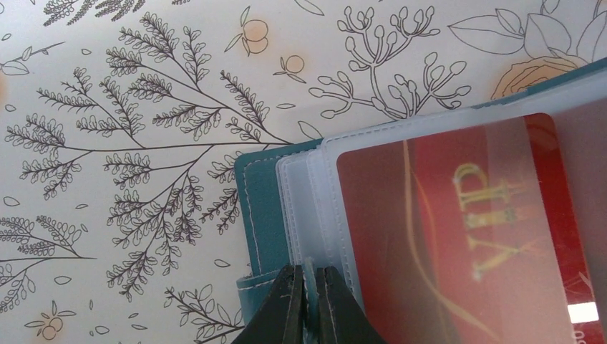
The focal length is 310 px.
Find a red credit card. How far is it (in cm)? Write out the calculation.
Pixel: (471, 263)
Edge pixels: (357, 270), (576, 227)
Span in pixels = sqrt((576 - 357)^2 + (270 - 227)^2) = 223 px
Actual span: about 6.1 cm
Depth = focal length * actual span / span in pixels = 310 * 6.1 / 223 = 8.5 cm
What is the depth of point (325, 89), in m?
0.11
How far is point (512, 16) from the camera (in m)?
0.11
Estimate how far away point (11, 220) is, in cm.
11.7
